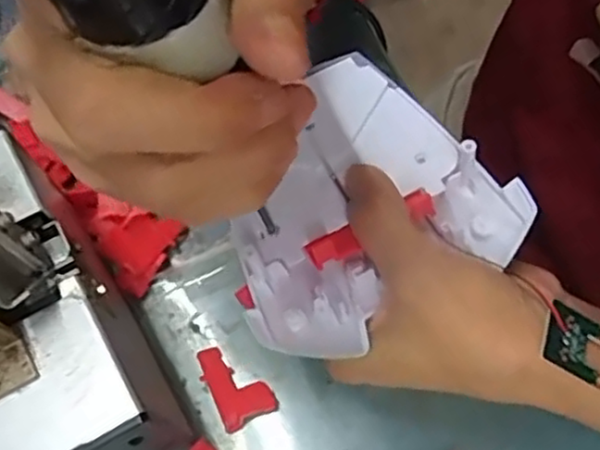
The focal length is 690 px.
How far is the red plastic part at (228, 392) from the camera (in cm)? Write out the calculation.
Opposite edges: (204, 349), (243, 427)
Real size ≈ 3.8 cm
Size in pixels = √((243 - 204)² + (427 - 349)²) = 87 px
Depth = focal length × real size / size in pixels = 690 × 3.8 / 87 = 30.1 cm
